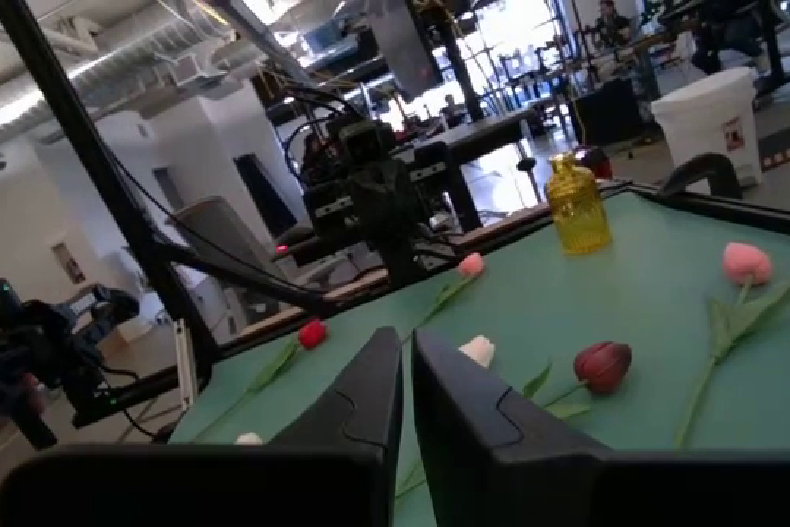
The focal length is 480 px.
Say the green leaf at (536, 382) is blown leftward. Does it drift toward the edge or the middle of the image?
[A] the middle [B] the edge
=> [A] the middle
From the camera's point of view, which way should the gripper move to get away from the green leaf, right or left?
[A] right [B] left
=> [B] left
